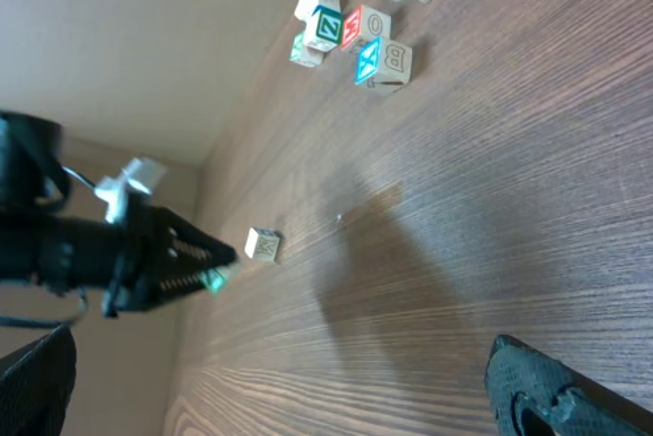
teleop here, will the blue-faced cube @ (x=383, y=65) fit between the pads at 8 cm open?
Yes.

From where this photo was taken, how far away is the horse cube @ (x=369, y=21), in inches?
14.0 in.

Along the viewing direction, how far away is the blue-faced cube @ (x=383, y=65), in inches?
12.4 in.

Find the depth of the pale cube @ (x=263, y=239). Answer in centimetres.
49.1 cm.

